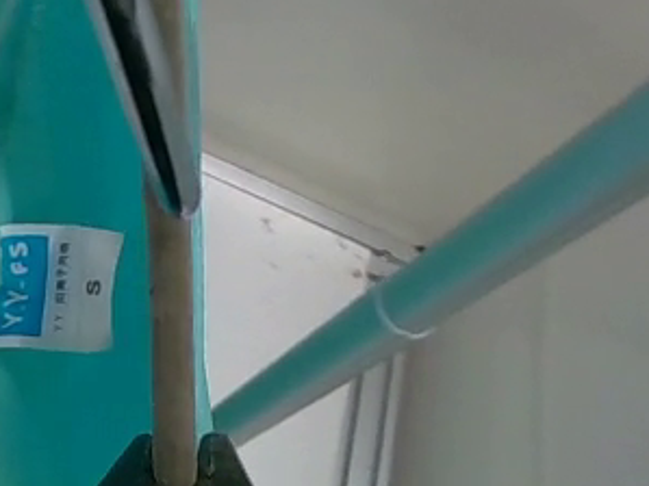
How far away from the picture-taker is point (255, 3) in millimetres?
666

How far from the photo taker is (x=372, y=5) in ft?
2.149

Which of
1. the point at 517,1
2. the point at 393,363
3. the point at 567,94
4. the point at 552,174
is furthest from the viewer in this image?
the point at 393,363

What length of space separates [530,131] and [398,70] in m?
0.125

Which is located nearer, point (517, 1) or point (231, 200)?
point (517, 1)

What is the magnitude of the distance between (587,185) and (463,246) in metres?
0.047

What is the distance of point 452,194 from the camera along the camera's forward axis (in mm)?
828

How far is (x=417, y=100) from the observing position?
73.0 cm

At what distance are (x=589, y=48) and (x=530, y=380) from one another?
9.78 inches

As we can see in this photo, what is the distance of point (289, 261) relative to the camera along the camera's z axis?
0.812 metres

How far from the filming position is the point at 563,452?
622 millimetres

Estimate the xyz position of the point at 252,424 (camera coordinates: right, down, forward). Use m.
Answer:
(-0.031, 0.077, 0.361)

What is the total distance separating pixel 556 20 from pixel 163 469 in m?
0.591

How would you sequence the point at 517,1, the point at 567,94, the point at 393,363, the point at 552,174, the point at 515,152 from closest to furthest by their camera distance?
the point at 552,174 → the point at 517,1 → the point at 567,94 → the point at 515,152 → the point at 393,363

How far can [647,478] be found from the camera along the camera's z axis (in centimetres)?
54.8

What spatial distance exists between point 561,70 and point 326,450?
0.359m

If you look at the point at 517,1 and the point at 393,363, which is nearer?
the point at 517,1

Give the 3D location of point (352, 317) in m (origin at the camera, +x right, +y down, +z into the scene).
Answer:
(0.009, 0.025, 0.288)

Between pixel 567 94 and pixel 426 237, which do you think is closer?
pixel 567 94

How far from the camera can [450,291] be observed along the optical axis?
237 millimetres

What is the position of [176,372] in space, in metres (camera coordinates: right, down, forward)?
(-0.022, 0.019, 0.124)

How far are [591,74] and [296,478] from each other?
0.392 meters

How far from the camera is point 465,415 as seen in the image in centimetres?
74.0
